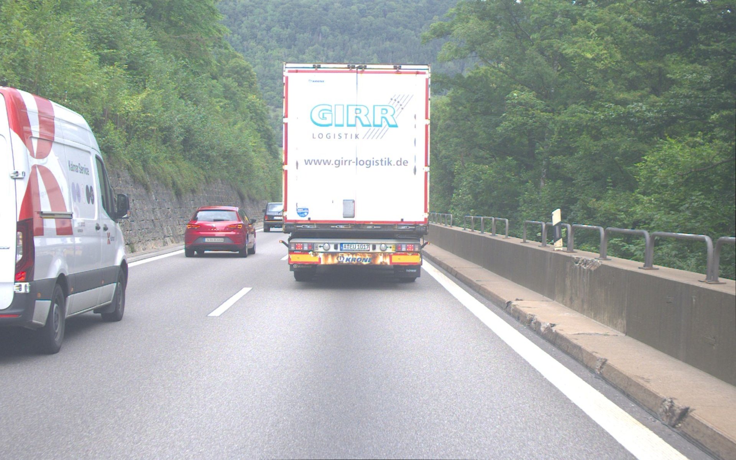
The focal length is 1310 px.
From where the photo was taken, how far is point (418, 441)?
8.49 metres

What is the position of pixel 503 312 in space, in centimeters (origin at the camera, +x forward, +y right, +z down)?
(1861, 195, 124)

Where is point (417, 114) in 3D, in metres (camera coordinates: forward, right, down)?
(22.06, 0.87, -1.85)

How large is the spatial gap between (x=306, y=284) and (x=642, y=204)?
1891 cm

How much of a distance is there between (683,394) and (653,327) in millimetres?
3549

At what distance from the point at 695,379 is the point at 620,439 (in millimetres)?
2197

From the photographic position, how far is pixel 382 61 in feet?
72.4

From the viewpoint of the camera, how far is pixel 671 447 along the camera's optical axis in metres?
8.31

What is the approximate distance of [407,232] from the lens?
22.2 metres

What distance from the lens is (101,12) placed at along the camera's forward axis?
44542 millimetres

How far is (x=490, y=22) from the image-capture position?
61280mm

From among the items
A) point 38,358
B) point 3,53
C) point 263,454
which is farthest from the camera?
point 3,53

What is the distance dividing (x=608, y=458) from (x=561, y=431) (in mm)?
945

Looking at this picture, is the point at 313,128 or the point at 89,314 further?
the point at 313,128

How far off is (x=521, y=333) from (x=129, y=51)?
34044 mm

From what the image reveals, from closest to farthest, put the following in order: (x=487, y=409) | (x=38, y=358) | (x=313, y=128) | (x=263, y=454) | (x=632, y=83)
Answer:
1. (x=263, y=454)
2. (x=487, y=409)
3. (x=38, y=358)
4. (x=313, y=128)
5. (x=632, y=83)

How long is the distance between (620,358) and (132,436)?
510 cm

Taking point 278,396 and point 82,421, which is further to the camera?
point 278,396

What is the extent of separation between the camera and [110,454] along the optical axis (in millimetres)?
7887

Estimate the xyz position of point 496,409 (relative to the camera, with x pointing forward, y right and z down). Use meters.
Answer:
(9.87, 0.99, 1.38)

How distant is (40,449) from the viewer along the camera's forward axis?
8057 mm

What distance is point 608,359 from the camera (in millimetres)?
11775

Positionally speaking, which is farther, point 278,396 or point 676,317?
point 676,317
